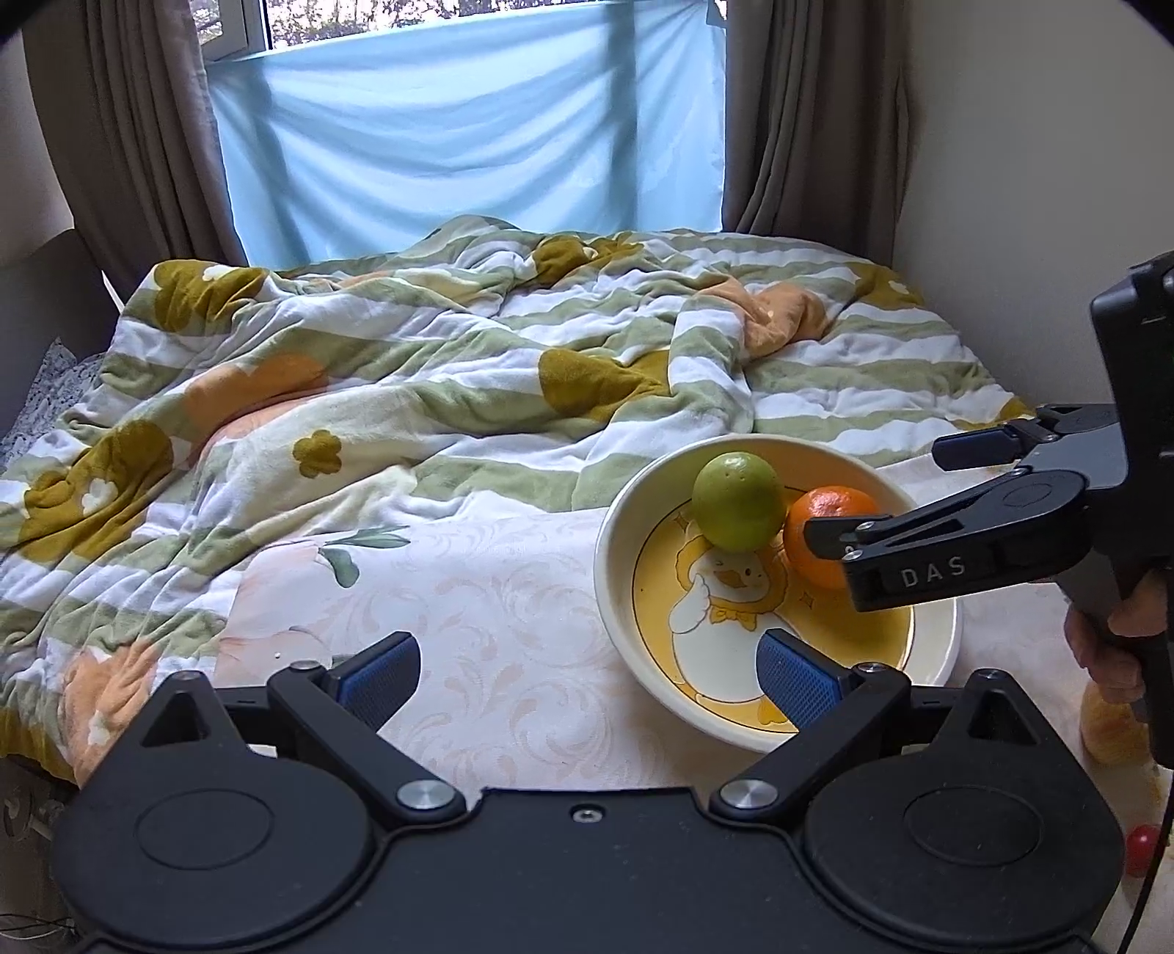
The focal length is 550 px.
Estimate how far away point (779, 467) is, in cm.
32.0
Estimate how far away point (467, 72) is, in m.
0.952
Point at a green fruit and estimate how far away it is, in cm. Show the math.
Pixel: (739, 511)
Endpoints: (728, 454), (746, 550)
Span in the image = sqrt((746 - 728)^2 + (550 - 454)^2) = 98 px
Physical span: about 5.1 cm
Distance = focal length * physical span / span in the image = 550 * 5.1 / 98 = 28.6 cm
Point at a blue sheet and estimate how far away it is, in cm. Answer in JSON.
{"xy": [585, 117], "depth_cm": 107.6}
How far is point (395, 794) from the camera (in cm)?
6.0
